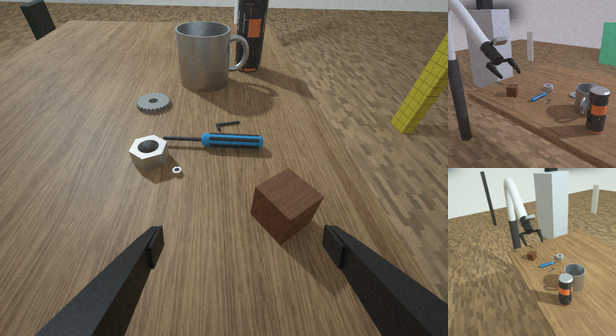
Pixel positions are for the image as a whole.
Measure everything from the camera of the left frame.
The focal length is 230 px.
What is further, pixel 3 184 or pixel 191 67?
pixel 191 67

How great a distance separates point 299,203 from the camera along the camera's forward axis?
194 millimetres

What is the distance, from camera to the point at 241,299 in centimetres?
18.0

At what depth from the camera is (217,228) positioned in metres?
0.223

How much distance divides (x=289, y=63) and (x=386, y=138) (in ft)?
4.288

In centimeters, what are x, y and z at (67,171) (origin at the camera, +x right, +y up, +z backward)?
(-18.2, -0.3, -27.0)

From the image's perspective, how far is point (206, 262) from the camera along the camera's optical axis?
0.199 meters

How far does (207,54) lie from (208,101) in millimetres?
72

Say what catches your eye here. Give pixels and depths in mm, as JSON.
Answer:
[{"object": "nut", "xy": [177, 169], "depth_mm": 273}, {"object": "mug", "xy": [206, 54], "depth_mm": 366}, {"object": "can", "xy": [251, 31], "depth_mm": 419}, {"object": "hex key", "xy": [226, 124], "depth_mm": 340}, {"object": "cube", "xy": [285, 205], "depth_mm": 192}, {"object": "screwdriver", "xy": [224, 140], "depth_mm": 294}]

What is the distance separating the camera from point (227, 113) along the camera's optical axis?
1.193 ft

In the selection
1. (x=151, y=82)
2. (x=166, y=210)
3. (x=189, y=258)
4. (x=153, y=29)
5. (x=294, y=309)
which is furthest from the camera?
(x=153, y=29)

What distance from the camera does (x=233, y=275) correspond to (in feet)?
0.630

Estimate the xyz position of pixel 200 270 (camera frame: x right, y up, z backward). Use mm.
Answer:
(-20, -86, -194)

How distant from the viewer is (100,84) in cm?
42.2

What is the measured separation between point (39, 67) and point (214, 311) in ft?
1.826

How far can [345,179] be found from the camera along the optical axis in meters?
0.272

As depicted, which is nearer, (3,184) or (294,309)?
(294,309)

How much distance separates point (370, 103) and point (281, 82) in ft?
5.612
